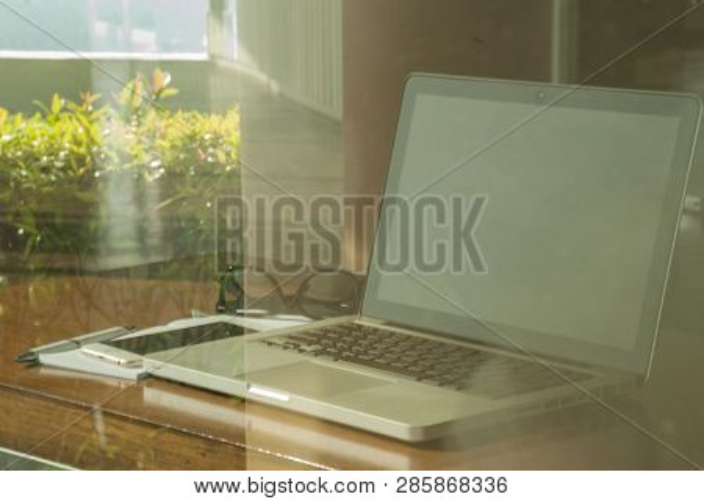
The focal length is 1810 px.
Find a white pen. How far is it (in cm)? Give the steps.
Location: (74, 343)
Edges: (16, 358), (132, 327)
Span in the image = √((132 - 16)² + (358 - 327)²) = 120 px
True span ≈ 11.8 cm
Depth = focal length × true span / span in the image = 1810 × 11.8 / 120 = 178.0 cm
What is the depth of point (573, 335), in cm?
140.2
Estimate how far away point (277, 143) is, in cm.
153.8
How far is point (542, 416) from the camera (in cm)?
140.3
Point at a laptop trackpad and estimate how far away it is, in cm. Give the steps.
Location: (313, 380)
Edges: (246, 377), (391, 382)
Span in the image = √((391 - 246)² + (382 - 377)²) = 145 px
True span ≈ 12.1 cm
Depth = focal length × true span / span in the image = 1810 × 12.1 / 145 = 151.0 cm
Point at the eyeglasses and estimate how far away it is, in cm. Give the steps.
Location: (299, 301)
Edges: (219, 291), (360, 294)
Span in the image = √((360 - 219)² + (294 - 291)²) = 141 px
True span ≈ 12.0 cm
Depth = focal length × true span / span in the image = 1810 × 12.0 / 141 = 154.0 cm
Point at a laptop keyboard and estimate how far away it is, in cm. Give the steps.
Location: (424, 360)
Edges: (262, 341), (581, 379)
Span in the image = √((581 - 262)² + (379 - 341)²) = 321 px
True span ≈ 26.3 cm
Depth = focal length × true span / span in the image = 1810 × 26.3 / 321 = 148.3 cm
